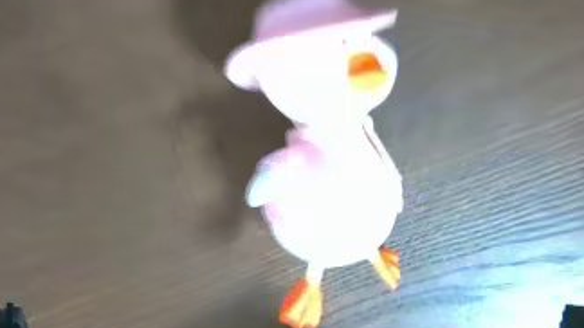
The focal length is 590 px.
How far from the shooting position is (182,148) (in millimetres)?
250

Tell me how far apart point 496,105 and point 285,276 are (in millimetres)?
122

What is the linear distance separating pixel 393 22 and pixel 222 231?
0.118 meters

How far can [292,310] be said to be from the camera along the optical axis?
0.219 metres

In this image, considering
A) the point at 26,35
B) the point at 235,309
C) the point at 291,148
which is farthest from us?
the point at 235,309

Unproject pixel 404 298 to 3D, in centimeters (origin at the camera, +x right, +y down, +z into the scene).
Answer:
(5.1, 6.0, 27.0)

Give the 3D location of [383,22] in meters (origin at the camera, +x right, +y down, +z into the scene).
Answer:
(0.031, -0.049, 0.199)

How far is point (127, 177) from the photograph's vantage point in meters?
0.248

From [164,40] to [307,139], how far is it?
7.8 centimetres

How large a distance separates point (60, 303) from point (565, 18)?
0.839ft

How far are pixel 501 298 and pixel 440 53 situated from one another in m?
0.117

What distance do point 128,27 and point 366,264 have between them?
0.478 feet

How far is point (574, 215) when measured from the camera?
27.5 centimetres

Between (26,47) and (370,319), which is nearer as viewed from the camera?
(26,47)

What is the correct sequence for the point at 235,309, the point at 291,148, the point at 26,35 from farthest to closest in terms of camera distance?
1. the point at 235,309
2. the point at 26,35
3. the point at 291,148

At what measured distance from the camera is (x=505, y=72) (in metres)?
0.262

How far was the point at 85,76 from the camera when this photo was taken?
241 millimetres

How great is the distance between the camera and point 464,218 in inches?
10.57

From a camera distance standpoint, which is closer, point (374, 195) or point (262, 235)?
point (374, 195)

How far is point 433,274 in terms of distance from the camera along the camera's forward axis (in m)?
0.270

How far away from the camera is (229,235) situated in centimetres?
25.7

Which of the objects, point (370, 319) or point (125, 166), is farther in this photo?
point (370, 319)

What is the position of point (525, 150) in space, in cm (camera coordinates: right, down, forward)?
(10.6, -0.6, 26.8)
